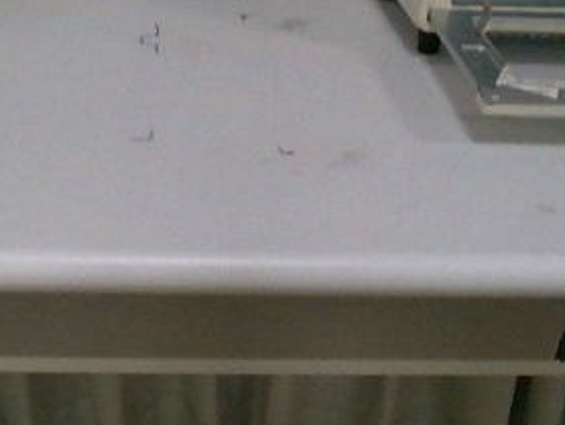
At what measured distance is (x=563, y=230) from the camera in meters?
0.476

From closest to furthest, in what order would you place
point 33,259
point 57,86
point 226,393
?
point 33,259 → point 57,86 → point 226,393

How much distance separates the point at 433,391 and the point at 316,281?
589 millimetres

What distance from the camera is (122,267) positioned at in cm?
43.2

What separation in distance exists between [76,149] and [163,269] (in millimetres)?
137

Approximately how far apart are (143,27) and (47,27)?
85 mm

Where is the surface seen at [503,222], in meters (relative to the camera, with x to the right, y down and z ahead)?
(0.126, 0.006, 0.483)

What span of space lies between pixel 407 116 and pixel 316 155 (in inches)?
3.68

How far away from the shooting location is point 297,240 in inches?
17.91

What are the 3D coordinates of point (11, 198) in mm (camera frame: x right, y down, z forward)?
(-161, -8, 469)

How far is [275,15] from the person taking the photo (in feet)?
2.532

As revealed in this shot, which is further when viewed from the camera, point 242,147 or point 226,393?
point 226,393

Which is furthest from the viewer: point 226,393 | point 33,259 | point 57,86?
point 226,393

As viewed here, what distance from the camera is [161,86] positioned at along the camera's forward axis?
0.614 m

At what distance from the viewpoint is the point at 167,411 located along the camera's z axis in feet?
3.159

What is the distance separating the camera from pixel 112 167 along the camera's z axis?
0.506 meters

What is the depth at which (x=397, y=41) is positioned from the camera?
2.407 feet

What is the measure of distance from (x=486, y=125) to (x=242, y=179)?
0.192m

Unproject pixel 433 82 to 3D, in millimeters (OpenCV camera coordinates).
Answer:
(118, -103, 654)

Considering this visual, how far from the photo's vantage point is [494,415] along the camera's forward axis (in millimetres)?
953

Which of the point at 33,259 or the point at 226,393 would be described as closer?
the point at 33,259

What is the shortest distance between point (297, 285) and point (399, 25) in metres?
0.411
